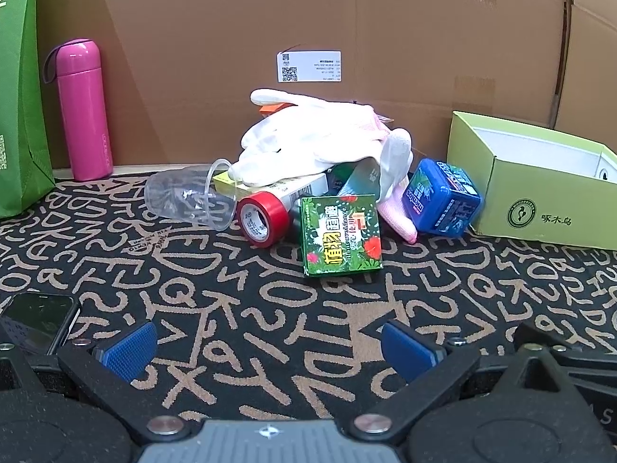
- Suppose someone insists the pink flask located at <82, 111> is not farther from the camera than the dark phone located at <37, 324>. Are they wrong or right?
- Wrong.
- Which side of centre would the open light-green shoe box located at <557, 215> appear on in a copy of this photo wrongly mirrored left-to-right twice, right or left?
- Right.
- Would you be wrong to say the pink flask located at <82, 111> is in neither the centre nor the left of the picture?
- Yes.
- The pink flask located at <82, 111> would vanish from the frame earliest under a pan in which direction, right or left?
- Right.
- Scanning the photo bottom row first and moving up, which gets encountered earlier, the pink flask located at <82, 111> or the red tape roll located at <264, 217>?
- The red tape roll.
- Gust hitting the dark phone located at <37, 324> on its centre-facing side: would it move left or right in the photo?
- Left.
